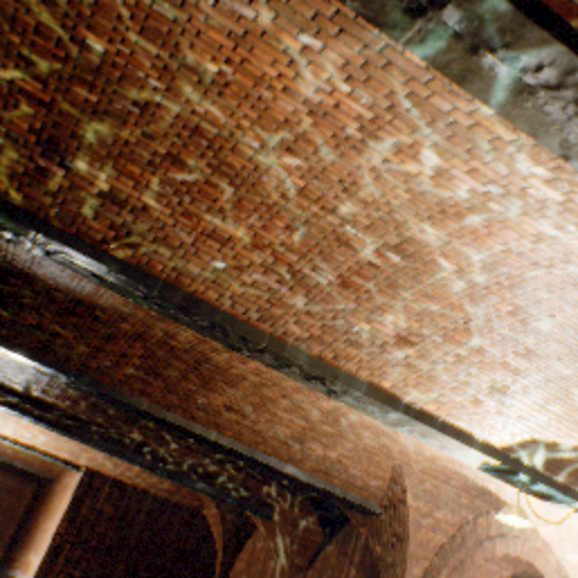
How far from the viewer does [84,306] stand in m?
10.0

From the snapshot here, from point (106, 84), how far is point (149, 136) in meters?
0.54

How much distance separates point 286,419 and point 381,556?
13.6ft

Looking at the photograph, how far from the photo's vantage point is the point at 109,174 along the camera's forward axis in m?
6.37

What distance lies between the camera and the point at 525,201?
184 inches

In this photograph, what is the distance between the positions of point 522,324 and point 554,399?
148 centimetres

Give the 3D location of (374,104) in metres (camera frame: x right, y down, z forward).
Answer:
(0.54, -1.14, 4.38)

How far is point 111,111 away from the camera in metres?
5.70

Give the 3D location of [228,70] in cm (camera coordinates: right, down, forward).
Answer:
(-38, -144, 476)

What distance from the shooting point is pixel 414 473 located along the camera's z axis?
38.7 ft

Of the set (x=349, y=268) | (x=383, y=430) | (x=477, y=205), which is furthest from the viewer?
(x=383, y=430)

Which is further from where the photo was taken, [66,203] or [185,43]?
[66,203]

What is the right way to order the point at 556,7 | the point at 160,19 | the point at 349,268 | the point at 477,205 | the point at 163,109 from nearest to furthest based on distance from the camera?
the point at 556,7 → the point at 160,19 → the point at 477,205 → the point at 163,109 → the point at 349,268

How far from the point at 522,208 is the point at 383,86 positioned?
4.47ft

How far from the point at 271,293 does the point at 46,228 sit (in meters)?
2.21

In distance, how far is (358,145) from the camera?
493 centimetres

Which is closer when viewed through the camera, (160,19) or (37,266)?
(160,19)

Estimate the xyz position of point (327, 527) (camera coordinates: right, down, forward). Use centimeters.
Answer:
(97, 560, 1704)

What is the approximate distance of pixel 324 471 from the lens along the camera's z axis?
12.7 meters

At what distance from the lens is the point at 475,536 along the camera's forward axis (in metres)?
12.1

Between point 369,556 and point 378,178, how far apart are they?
1176cm

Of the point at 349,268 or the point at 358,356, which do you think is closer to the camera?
the point at 349,268

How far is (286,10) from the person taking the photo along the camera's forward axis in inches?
153
